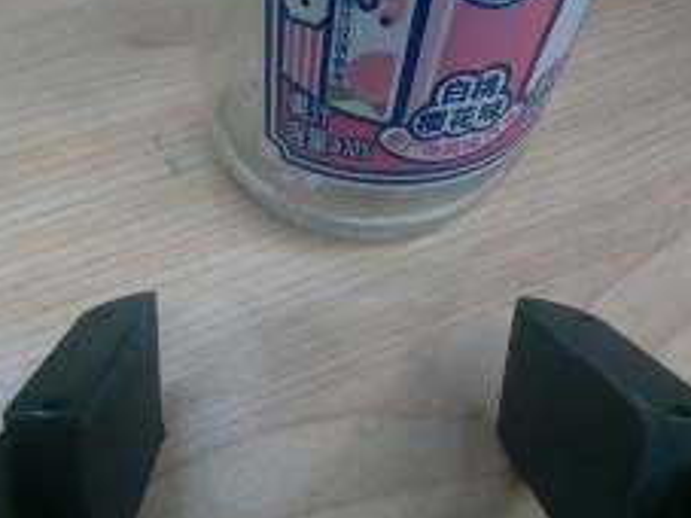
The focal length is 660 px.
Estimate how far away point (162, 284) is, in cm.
12.1
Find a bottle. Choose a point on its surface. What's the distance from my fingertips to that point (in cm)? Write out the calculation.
Where the fingertips would meet: pixel (330, 370), depth ≈ 11.4 cm
Bottle: pixel (385, 62), depth ≈ 8.5 cm
Ahead = object depth - fingertip depth = 8.5 - 11.4 = -2.9 cm
Right of the fingertips ≈ 0.5 cm
Down from the fingertips ≈ -4.2 cm
Straight-line distance = √(ahead² + right² + down²) = √((-2.9)² + 0.5² + (-4.2)²) = 5.1 cm
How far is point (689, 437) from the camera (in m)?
0.06
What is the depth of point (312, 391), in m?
0.11
